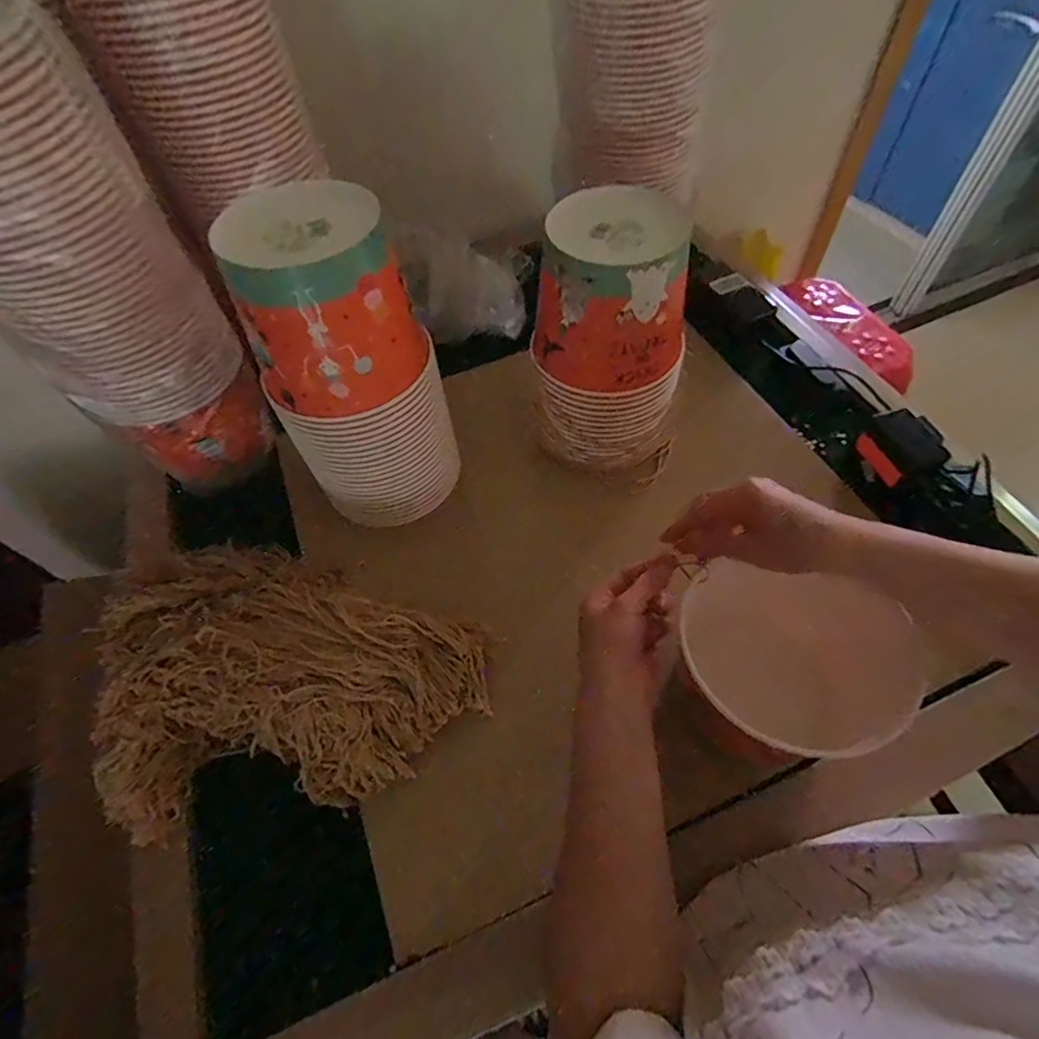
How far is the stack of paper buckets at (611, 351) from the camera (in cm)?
57.1
